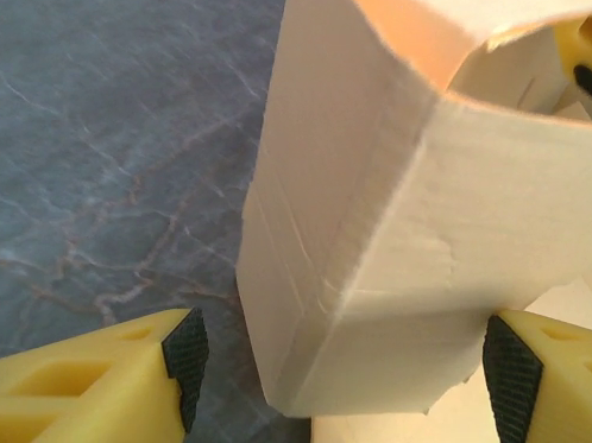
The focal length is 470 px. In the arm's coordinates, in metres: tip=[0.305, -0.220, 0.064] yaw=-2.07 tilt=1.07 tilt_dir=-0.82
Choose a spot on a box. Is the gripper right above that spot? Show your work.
Box: at (441, 194)
Where the gripper would land: (346, 331)
Gap right in the picture ~ -0.010 m, ignoring height (the point only appears right of the landing spot because of the viewpoint)
Gap up in the picture ~ 0.009 m
Picture right, in the arm's axes = (cos(yaw), sin(yaw)) = (cos(-2.07), sin(-2.07)) = (-0.479, -0.878)
Picture up, in the arm's axes = (-sin(yaw), cos(yaw)) = (0.878, -0.479)
Move = gap right * picture right + gap up * picture up = -0.010 * (-0.479, -0.878) + 0.009 * (0.878, -0.479) = (0.013, 0.004) m
New position = tip + move = (0.305, -0.220) + (0.013, 0.004) = (0.318, -0.216) m
Distance to move = sqrt(0.013**2 + 0.004**2) = 0.014 m
Lined up (within 0.02 m)? 0.014 < 0.02, so yes
